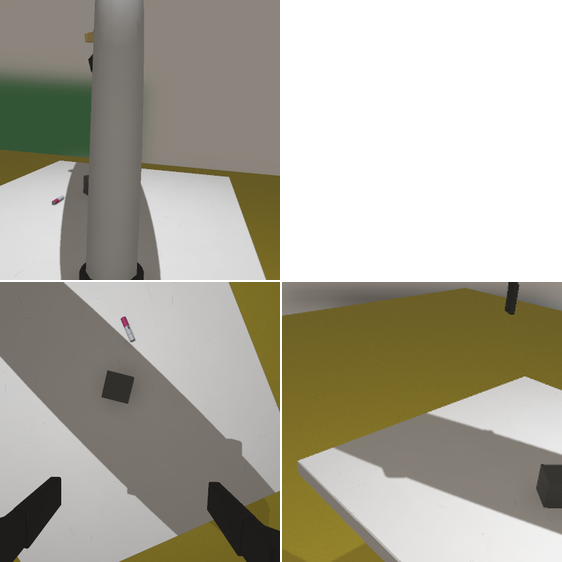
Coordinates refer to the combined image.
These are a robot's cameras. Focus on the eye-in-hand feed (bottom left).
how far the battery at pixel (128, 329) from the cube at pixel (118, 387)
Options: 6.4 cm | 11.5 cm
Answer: 11.5 cm
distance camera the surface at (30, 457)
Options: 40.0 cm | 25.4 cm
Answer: 40.0 cm
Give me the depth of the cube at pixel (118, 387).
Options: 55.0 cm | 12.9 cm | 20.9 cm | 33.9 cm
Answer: 33.9 cm
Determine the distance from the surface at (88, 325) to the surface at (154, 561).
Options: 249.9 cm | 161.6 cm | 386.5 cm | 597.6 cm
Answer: 161.6 cm
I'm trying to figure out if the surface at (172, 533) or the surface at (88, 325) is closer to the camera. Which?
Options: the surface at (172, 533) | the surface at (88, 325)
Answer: the surface at (88, 325)
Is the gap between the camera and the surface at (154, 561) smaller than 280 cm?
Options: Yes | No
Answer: Yes
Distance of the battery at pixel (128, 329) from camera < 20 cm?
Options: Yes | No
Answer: No
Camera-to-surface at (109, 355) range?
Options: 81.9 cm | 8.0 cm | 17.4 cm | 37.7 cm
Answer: 37.7 cm
